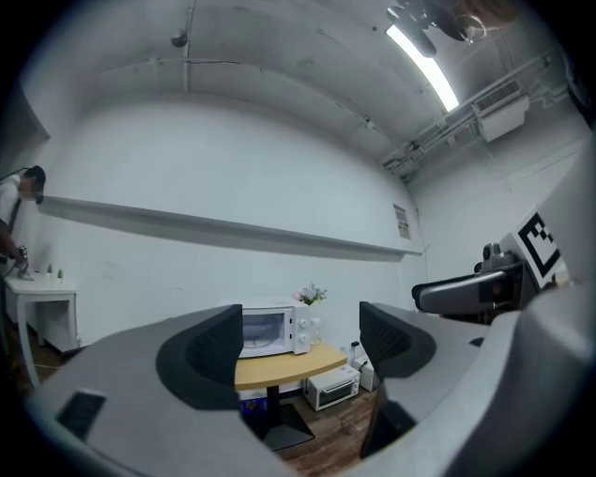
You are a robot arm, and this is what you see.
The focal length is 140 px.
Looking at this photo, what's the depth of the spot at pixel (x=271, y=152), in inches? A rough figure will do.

50 in

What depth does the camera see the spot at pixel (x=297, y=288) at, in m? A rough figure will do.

1.20 m

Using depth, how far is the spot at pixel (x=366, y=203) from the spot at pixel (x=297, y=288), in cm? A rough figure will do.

134 cm

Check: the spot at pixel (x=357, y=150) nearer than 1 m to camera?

No

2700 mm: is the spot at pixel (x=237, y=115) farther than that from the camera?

No

